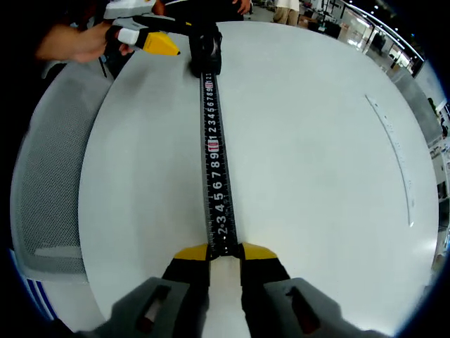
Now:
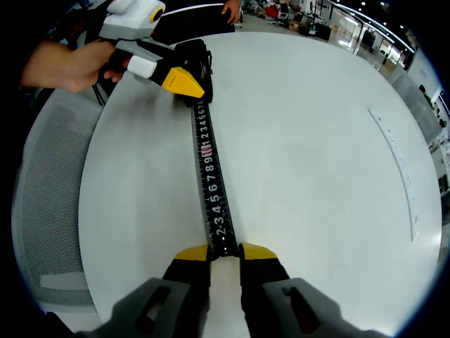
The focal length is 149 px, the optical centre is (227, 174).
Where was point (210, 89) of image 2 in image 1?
[219, 63]
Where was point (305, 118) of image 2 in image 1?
[303, 95]
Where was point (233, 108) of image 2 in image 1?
[238, 81]
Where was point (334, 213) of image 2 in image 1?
[329, 175]
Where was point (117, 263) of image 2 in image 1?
[111, 213]
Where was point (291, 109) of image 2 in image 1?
[290, 87]
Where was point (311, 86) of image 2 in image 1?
[311, 74]
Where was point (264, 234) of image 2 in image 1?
[261, 182]
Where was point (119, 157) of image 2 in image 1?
[130, 117]
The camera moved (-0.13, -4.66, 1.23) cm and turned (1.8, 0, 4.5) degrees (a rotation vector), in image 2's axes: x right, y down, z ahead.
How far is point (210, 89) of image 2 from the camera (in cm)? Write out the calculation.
In image 1: (219, 63)
Lens distortion: too large to triangulate
Depth ≈ 17.0 cm
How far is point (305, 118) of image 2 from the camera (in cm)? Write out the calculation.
In image 1: (303, 95)
Lens distortion: too large to triangulate
Depth ≈ 17.7 cm
